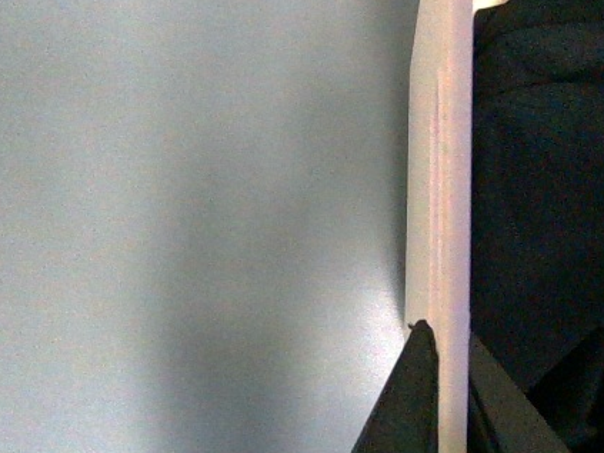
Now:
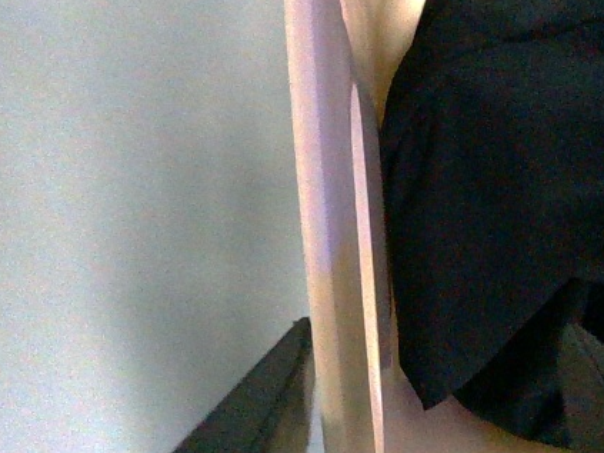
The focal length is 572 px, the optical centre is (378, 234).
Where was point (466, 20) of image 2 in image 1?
[512, 58]
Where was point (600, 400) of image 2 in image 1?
on the gripper
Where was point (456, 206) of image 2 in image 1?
[487, 242]
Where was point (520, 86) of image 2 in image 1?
[560, 128]
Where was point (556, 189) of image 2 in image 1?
[587, 234]
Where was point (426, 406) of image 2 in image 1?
hidden
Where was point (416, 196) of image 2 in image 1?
hidden
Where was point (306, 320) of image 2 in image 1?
on the gripper
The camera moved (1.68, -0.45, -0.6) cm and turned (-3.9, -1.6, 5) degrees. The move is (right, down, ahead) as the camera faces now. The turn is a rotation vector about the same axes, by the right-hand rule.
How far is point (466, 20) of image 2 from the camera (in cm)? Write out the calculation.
Match in image 1: (512, 58)
Lens distortion: small
Without the rotation = (512, 58) rotated by (3.9, 1.6, -5) degrees = (514, 1)
Disparity in x = 514 − 466 = 48 px
Pixels from centre = 514 − 378 = 136 px
Depth = (focal length × move right − pixels from centre × move ahead) / disparity = (572 × 1.68 − 136 × (-0.6)) / 48 = (960.96 − (-81.6)) / 48 = 1042.56 / 48 = 21.7 cm
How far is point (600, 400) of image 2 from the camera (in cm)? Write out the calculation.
Match in image 1: it moves with the camera, so can't triangulate
Depth ≈ 8.6 cm
